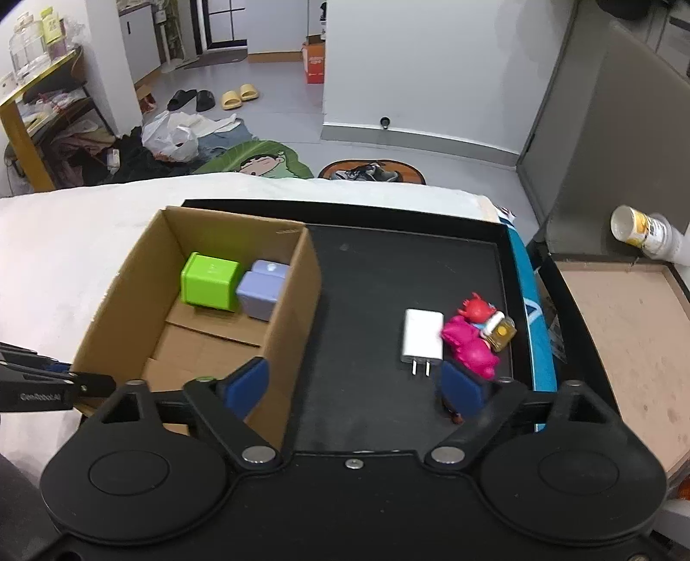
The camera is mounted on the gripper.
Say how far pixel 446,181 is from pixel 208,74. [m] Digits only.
2.065
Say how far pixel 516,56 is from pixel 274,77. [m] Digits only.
1.570
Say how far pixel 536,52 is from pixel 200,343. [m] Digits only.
1.461
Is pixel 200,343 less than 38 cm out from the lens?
Yep
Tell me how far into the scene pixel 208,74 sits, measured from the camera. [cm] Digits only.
192.1
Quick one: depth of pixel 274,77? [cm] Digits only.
181.0
